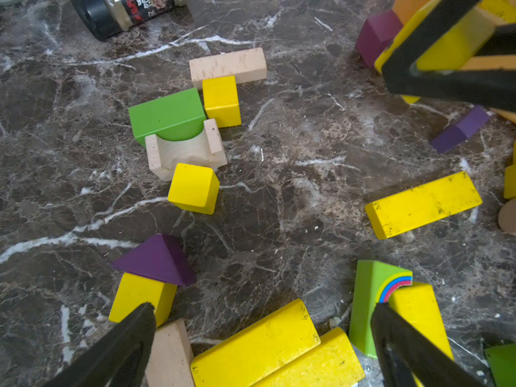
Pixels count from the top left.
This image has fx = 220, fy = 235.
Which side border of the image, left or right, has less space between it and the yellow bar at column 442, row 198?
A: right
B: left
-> A
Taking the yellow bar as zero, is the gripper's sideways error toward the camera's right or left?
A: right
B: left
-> B
